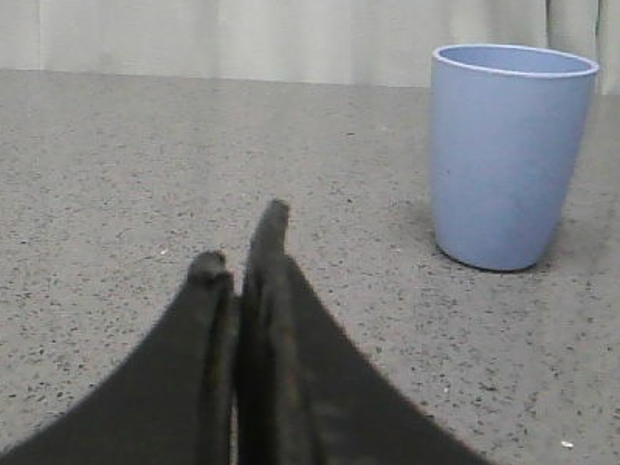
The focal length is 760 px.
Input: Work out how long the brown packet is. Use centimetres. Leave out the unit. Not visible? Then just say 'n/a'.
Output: n/a
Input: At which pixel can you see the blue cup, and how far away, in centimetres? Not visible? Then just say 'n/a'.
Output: x=513, y=158, 36.2 centimeters
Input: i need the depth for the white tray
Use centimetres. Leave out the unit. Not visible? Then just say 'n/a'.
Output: n/a
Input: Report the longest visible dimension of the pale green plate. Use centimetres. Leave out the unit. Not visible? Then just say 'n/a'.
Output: n/a
